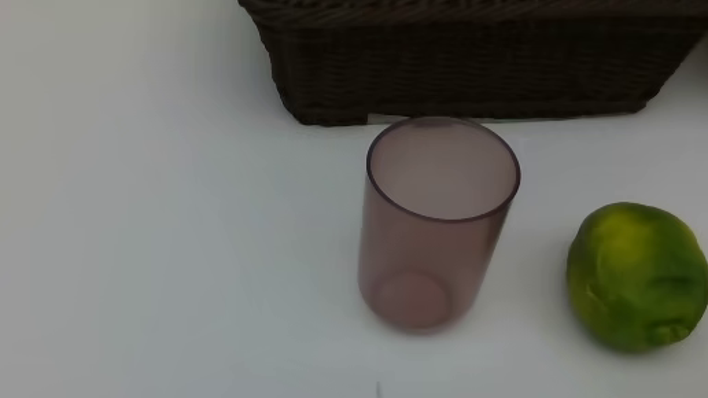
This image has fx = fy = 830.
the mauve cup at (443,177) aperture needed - 6 centimeters
